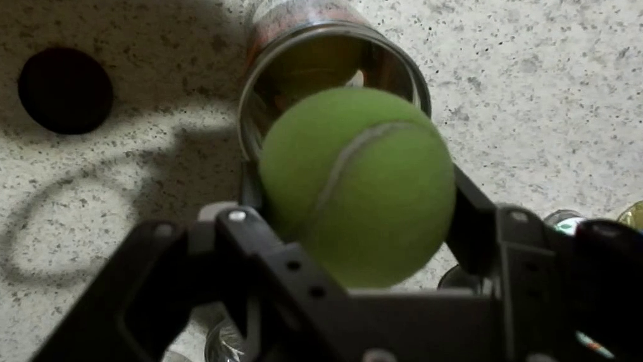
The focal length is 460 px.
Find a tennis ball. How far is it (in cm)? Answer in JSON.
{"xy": [356, 166], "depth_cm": 13.3}
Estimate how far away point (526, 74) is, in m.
0.411
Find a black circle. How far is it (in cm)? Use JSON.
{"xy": [64, 82], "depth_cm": 39.4}
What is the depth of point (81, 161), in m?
0.433
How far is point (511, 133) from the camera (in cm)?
43.6
